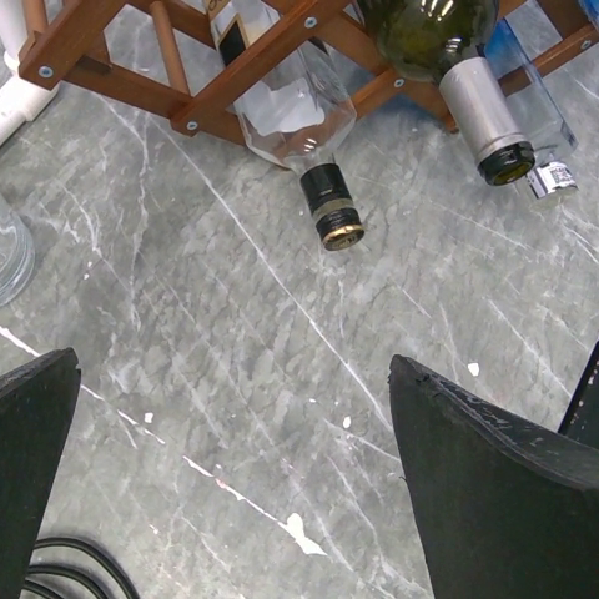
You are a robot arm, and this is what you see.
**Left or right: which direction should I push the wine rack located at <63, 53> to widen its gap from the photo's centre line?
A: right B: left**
B

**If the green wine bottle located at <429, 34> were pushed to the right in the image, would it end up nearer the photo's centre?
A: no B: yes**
A

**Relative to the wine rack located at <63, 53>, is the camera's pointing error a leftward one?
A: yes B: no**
B

